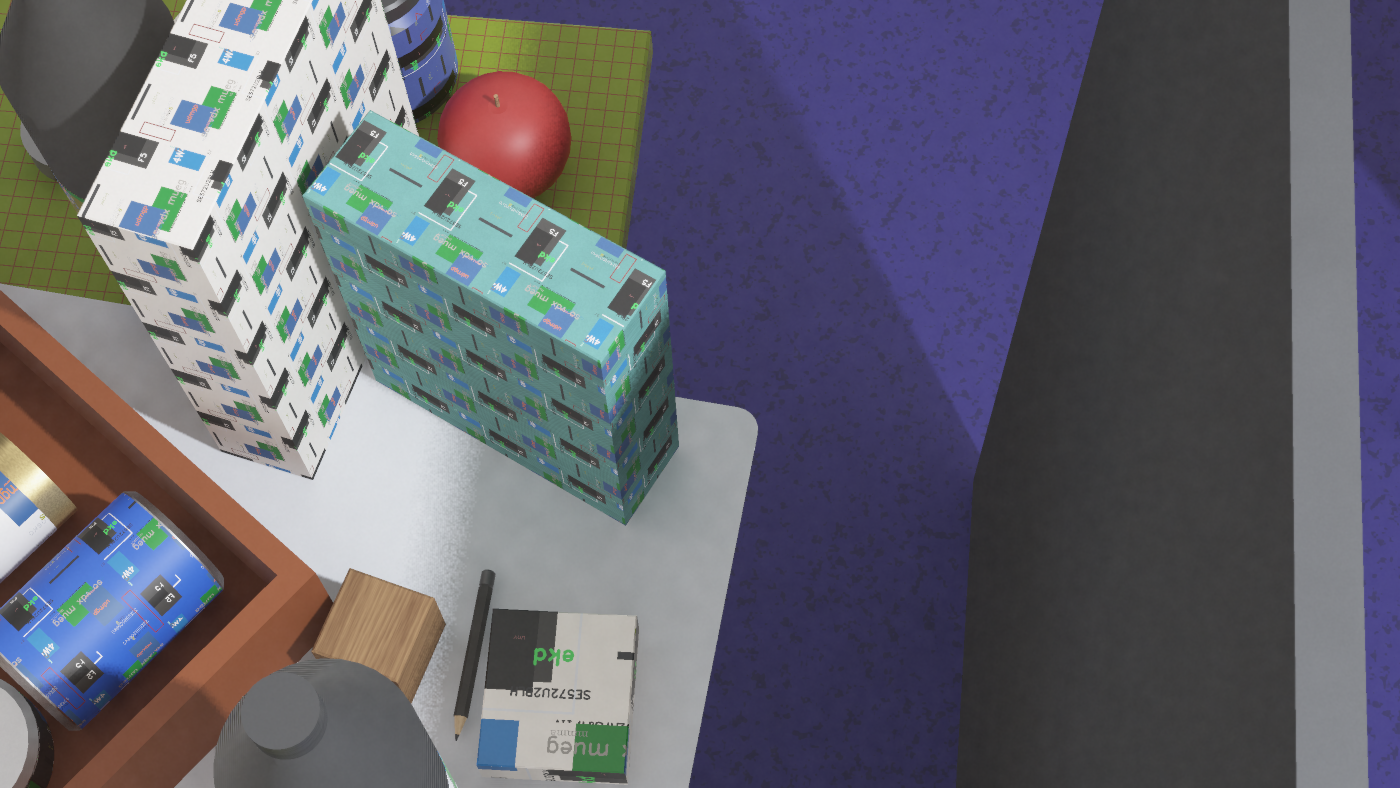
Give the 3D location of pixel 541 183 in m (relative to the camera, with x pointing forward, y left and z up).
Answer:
(1.196, 0.091, 0.121)

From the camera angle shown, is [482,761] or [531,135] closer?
[482,761]

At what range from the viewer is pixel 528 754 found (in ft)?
3.511

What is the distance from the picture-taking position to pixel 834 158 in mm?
2067

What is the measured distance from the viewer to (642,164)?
2.068m

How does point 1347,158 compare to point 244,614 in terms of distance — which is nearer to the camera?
point 1347,158

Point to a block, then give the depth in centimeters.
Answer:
[382,629], 107.6 centimeters

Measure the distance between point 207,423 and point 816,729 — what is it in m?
0.842

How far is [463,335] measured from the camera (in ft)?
3.375

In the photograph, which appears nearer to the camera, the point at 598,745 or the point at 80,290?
the point at 598,745

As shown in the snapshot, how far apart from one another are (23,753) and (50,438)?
19.4cm

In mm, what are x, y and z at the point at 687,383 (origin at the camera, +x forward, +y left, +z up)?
(1971, 12, 10)

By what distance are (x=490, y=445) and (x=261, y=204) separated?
0.795 ft

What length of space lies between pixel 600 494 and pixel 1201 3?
0.427 metres

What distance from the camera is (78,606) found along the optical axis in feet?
3.463

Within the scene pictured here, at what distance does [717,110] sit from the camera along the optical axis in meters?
2.092

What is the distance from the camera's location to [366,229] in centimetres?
98.1

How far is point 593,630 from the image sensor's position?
1.096 m
